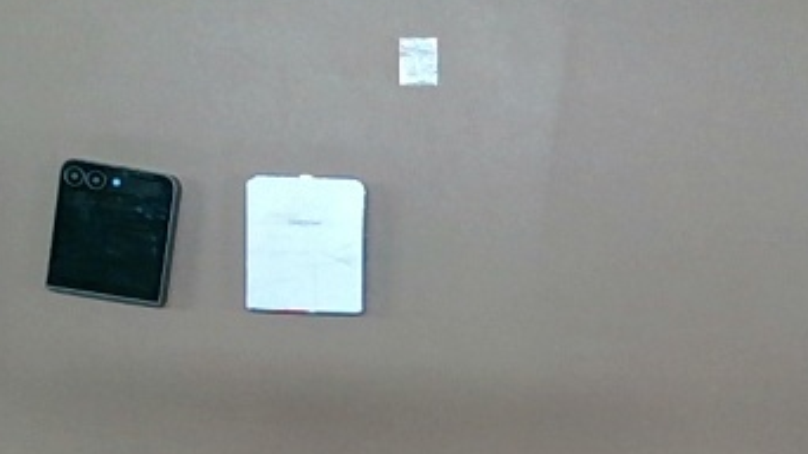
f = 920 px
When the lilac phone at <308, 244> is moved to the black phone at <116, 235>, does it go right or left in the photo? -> Left
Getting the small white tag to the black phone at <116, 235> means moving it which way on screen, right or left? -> Left
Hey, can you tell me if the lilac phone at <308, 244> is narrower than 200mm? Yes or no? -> Yes
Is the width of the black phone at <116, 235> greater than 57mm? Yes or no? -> Yes
